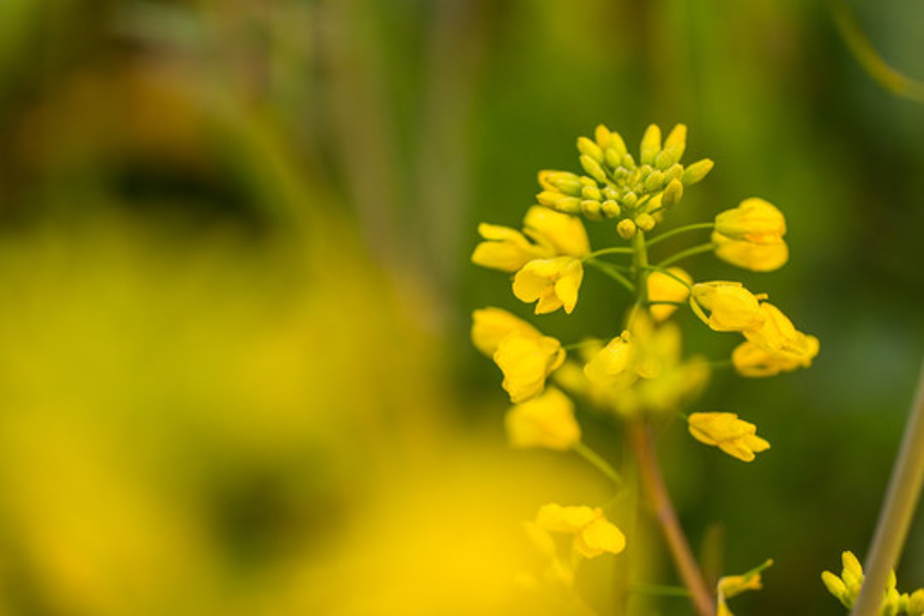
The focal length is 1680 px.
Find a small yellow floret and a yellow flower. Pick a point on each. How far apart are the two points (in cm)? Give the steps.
Small yellow floret: at (582, 529), depth ≈ 19.2 cm
Yellow flower: at (541, 236), depth ≈ 21.1 cm
Offset across the image ≈ 3.5 cm
Depth offset = 21.1 − 19.2 = 1.9 cm
Straight-line distance = √(offset across the image² + depth offset²) = √(3.5² + 1.9²) = 4.0 cm
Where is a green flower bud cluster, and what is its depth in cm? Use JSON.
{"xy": [623, 180], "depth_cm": 20.2}
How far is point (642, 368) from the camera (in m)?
0.188
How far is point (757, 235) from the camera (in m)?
0.196
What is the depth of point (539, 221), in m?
0.211
